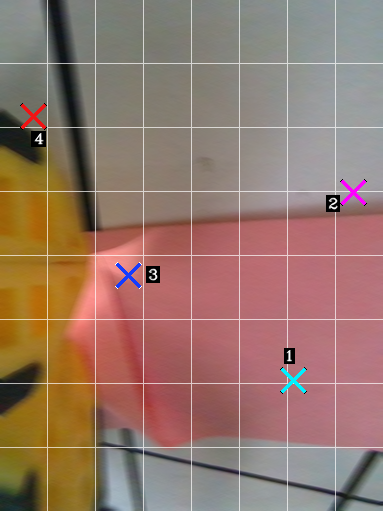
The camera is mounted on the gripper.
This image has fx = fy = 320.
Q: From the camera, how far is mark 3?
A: 93 millimetres
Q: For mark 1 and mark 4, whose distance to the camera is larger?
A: Mark 1
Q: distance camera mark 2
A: 70 millimetres
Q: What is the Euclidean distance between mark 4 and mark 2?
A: 76 millimetres
